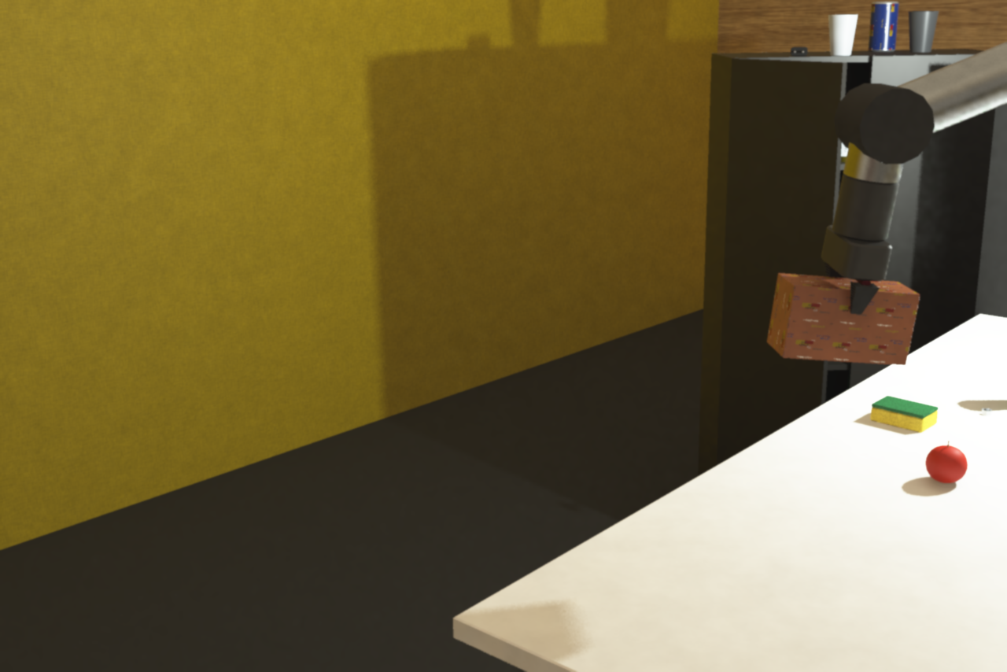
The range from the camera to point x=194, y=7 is 3.34 metres.
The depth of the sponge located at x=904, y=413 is 1.96 metres.
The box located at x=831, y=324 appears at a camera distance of 1.53 metres.
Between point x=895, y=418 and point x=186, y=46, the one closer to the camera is point x=895, y=418.
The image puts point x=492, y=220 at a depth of 4.40 metres.
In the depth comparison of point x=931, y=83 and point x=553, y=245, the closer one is point x=931, y=83.
